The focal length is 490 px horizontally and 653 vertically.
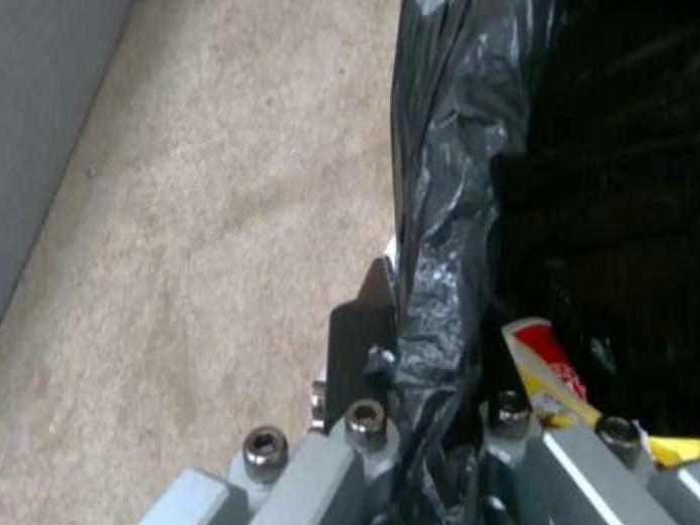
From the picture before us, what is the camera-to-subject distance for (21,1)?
506 millimetres

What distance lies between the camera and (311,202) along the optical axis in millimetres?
505

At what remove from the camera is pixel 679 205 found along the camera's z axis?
0.219m

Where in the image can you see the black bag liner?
[440,187]

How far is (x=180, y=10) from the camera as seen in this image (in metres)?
0.678

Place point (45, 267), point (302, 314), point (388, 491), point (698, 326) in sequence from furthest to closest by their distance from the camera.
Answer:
point (45, 267)
point (302, 314)
point (698, 326)
point (388, 491)

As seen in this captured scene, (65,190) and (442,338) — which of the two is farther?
(65,190)

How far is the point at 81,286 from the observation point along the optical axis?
0.508m

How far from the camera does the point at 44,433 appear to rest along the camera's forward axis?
444mm

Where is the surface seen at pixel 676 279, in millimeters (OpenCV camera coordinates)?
(148, 6, 228)

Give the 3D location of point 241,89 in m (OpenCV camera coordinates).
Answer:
(-0.128, -0.153, 0.594)

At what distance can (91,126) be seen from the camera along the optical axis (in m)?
0.605

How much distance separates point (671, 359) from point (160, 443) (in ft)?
1.253

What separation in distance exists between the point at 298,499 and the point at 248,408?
36.0 cm

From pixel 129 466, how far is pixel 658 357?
0.399m

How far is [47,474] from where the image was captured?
0.428m

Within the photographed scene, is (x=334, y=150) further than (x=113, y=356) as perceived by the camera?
Yes
